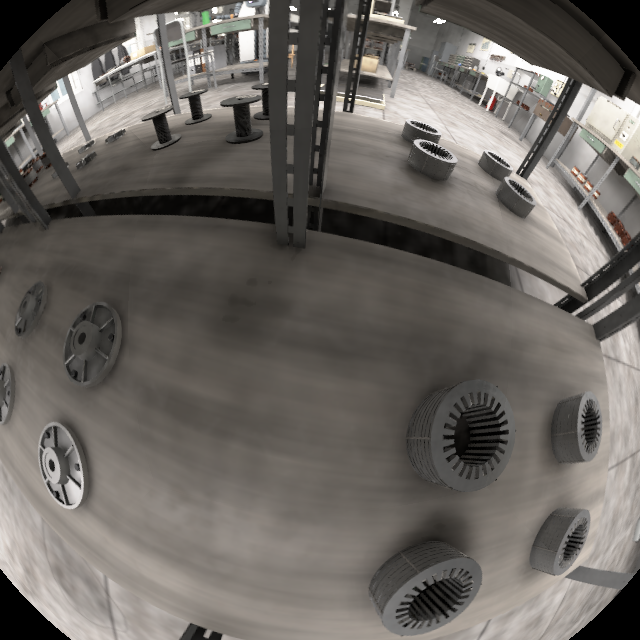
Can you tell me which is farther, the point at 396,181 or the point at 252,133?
the point at 252,133

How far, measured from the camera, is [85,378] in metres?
0.207

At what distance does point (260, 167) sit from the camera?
41.3cm

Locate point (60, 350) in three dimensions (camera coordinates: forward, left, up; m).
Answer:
(0.222, 0.403, -0.047)

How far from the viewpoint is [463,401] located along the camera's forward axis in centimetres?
19.9

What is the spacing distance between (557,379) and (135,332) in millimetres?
646

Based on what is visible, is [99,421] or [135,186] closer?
[99,421]

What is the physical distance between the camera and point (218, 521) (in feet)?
0.569

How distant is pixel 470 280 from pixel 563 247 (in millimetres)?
522

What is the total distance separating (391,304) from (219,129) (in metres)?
0.692

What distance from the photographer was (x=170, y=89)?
530mm

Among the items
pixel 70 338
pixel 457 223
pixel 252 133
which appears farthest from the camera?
pixel 252 133

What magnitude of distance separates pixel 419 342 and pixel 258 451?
217 millimetres

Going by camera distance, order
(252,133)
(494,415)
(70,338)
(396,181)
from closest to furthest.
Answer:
(494,415)
(70,338)
(396,181)
(252,133)

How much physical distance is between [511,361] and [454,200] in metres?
0.349

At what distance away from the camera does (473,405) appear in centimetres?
20.5

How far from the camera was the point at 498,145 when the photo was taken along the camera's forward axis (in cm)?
138.6

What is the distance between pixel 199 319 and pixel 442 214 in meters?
0.444

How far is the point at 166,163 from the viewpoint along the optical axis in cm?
42.8

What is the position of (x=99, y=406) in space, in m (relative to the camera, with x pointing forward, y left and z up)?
(0.204, 0.277, -0.109)

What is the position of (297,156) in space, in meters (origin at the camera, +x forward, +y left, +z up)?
(0.199, 0.022, 0.158)

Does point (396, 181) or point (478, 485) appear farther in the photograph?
point (396, 181)

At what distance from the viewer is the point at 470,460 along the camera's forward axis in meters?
0.195
